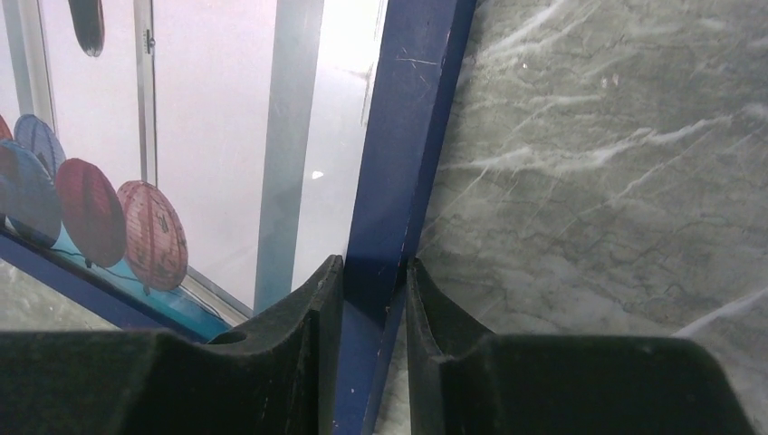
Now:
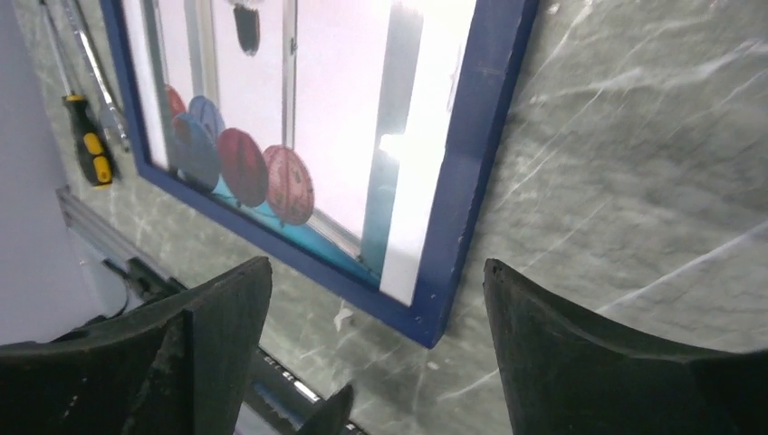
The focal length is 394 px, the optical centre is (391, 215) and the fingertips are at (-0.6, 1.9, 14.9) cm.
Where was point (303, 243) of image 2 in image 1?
[175, 315]
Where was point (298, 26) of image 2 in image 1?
[155, 12]
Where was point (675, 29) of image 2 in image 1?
[565, 105]
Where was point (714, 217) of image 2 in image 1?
[615, 328]
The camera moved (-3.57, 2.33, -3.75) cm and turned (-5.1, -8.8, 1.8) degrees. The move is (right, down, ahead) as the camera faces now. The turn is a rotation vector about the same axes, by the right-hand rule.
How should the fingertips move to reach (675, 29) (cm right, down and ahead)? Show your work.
In image 1: (565, 105)
Lens distortion: small, but there's too little parallax to triangulate reliably
Depth by eye ≈ 14.3 cm
Right of the camera ≈ 10.5 cm
Down from the camera ≈ -6.8 cm
From the fingertips = (right, down, depth) - fingertips = (10.5, -6.8, 14.3) - (-0.6, 1.9, 14.9) = (11.1, -8.7, -0.6) cm
Between the fingers? no
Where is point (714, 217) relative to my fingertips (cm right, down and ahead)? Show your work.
In image 1: (615, 328)
Lens distortion: small
Corrected for the turn = (615, 328) rotated by (5.1, 8.8, -1.8) degrees = (701, 292)
Disparity in y = 292 - 217 = 75 px
Pixels from centre = 292 - 215 = 77 px
Depth = (focal length × move down - pixels from centre × move ahead) / disparity = (394 × 2.33 - 77 × (-3.75)) / 75 = (918.02 - (-288.75)) / 75 = 1206.77 / 75 = 16.1 cm
Right of the camera ≈ 13.4 cm
Down from the camera ≈ 0.1 cm
From the fingertips = (right, down, depth) - fingertips = (13.4, 0.1, 16.1) - (-0.6, 1.9, 14.9) = (14.0, -1.8, 1.2) cm
Between the fingers? no
